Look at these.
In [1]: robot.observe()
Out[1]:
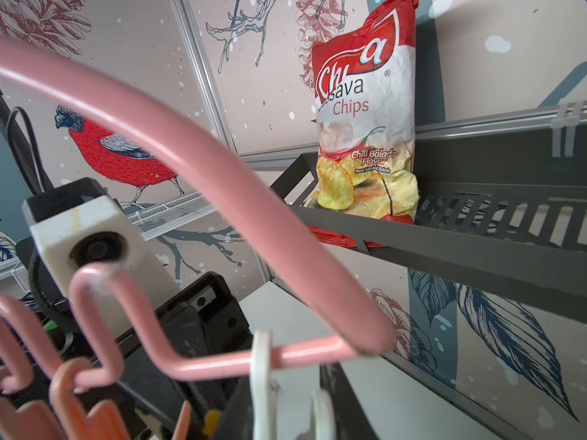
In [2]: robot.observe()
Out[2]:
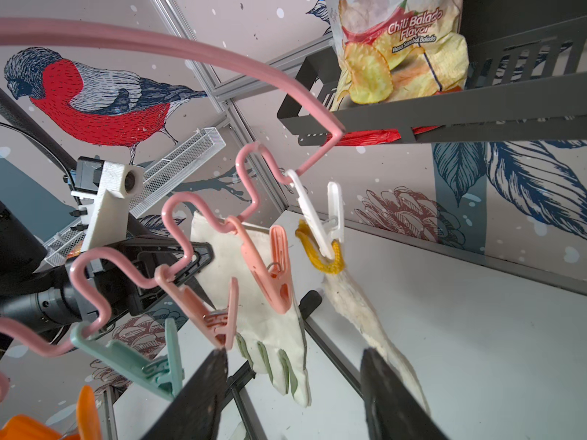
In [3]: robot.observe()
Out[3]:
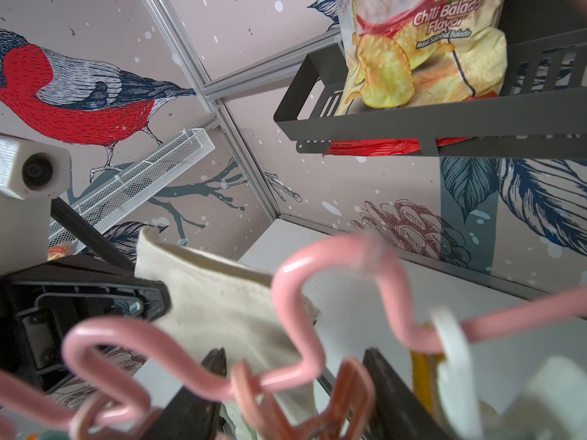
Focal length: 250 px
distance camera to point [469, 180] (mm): 411
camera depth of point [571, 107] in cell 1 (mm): 201
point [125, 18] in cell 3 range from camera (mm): 539
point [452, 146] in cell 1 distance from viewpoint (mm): 268
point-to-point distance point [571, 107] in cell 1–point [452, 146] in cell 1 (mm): 87
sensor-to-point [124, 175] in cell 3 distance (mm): 560
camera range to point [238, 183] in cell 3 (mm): 806
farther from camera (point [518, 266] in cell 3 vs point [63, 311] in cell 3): point [518, 266] in cell 3
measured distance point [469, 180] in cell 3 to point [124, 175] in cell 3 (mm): 693
